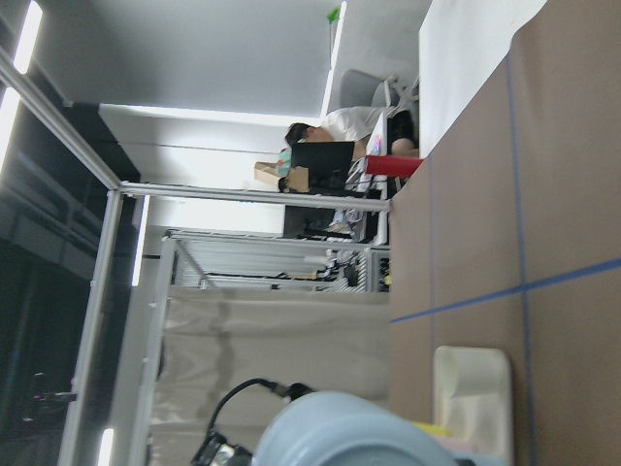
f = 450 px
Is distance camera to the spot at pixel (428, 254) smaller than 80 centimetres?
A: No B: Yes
A: No
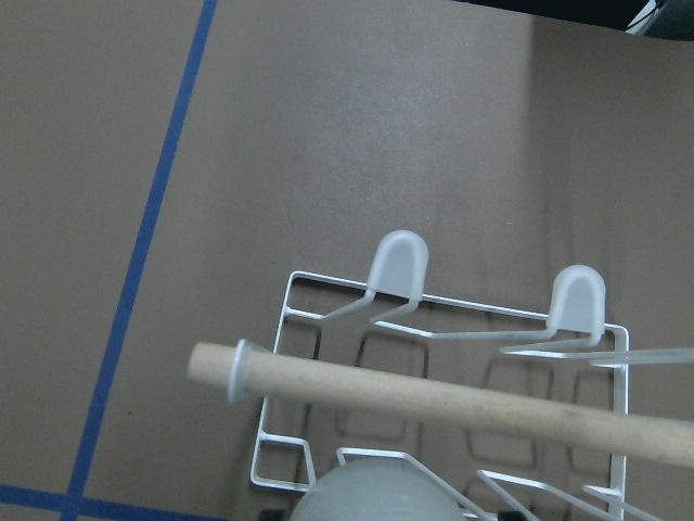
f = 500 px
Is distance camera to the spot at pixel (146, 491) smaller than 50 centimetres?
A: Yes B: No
A: Yes
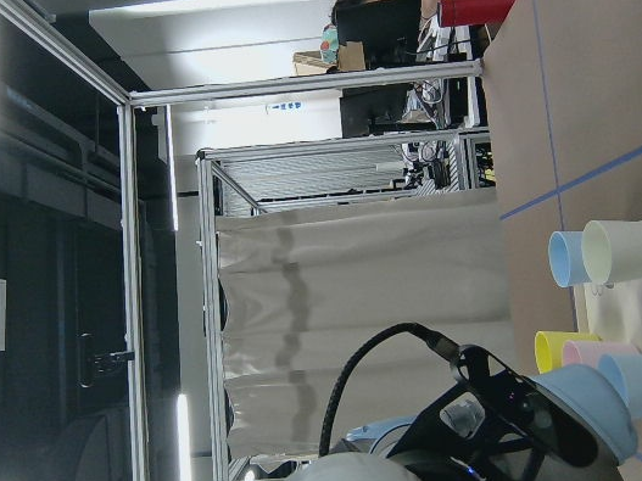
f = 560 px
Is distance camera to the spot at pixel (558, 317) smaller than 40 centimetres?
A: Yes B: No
B: No
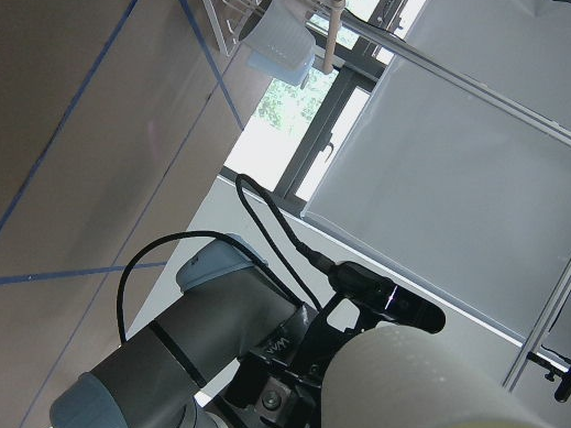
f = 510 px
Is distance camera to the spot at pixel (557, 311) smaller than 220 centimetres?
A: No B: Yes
B: Yes
